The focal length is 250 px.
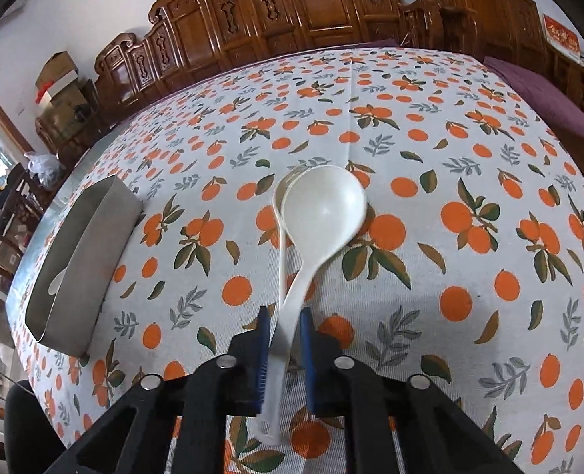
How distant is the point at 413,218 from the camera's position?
15.4cm

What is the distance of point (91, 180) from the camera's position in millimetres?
450

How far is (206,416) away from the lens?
48mm

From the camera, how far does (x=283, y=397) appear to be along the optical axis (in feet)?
0.37

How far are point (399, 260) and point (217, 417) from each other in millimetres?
129

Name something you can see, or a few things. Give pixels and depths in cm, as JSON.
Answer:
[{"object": "large white ladle", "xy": [322, 209], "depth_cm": 16.2}, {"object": "smaller white spoon", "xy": [282, 233], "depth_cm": 17.1}]

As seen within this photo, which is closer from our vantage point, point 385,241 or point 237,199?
point 385,241

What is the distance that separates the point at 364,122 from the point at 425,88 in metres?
0.14

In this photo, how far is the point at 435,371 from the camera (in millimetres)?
98

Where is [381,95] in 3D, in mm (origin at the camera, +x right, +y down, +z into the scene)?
(114, -184, 264)

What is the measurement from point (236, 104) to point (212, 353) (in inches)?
14.85

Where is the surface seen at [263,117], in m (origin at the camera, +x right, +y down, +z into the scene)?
(-0.037, -0.160, 0.300)

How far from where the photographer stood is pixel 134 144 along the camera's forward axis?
1.469ft

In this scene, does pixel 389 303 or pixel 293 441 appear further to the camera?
pixel 389 303

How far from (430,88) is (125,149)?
61.7cm

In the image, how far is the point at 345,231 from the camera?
0.507 feet

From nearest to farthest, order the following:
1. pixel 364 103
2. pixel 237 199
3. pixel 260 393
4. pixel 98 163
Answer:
pixel 260 393
pixel 237 199
pixel 364 103
pixel 98 163

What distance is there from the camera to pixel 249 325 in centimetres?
14.3
